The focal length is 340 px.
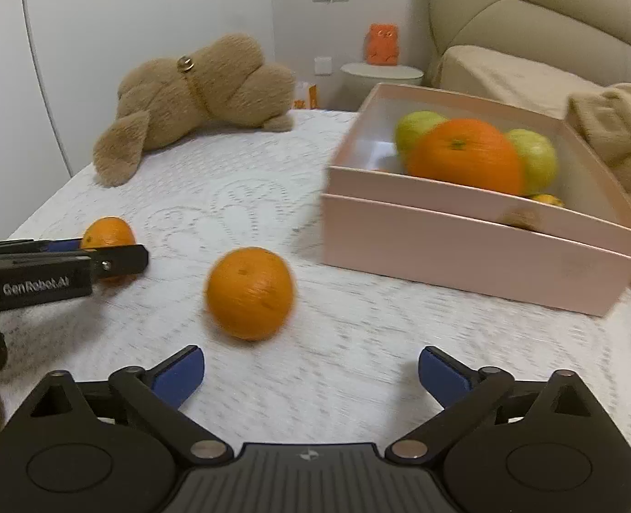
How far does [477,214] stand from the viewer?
6.20 inches

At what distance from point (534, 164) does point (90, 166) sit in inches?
19.05

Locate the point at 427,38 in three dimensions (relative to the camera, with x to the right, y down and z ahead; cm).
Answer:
(50.8, -98.8, 125.2)

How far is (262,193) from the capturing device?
0.277 metres

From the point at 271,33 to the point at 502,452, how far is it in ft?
5.740

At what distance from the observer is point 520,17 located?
911 mm

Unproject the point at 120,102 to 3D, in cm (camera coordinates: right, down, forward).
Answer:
(-22.5, -18.0, 31.9)

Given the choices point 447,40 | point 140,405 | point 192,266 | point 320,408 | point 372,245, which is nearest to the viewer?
point 140,405

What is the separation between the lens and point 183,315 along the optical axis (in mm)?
184

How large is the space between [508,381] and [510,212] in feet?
0.336

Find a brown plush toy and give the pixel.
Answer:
(195, 92)

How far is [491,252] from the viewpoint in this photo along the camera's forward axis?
0.166 meters

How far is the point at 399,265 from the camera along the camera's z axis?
193mm

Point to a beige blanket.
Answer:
(626, 142)

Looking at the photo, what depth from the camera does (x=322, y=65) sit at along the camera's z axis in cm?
147.6

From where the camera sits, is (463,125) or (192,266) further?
(192,266)

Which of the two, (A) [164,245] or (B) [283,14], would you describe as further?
(B) [283,14]

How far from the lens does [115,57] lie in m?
0.575

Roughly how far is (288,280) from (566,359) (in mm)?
164

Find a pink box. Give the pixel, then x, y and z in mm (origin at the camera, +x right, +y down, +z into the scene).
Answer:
[465,242], at (79, -8, 169)
